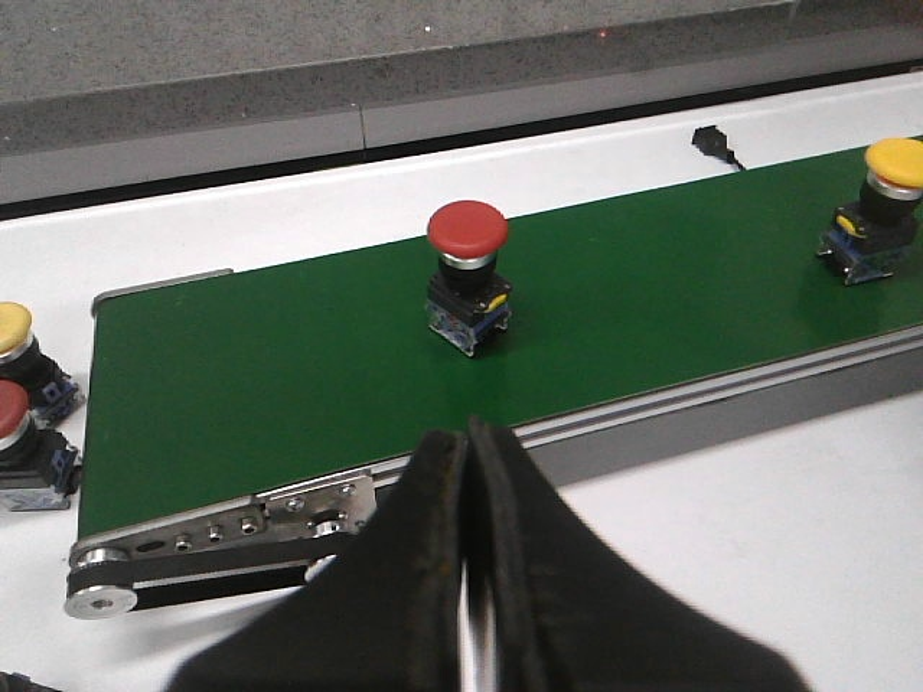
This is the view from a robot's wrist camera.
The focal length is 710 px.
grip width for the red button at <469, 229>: 3.6 cm.
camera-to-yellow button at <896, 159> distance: 37.0 cm.
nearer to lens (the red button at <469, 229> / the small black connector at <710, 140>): The red button.
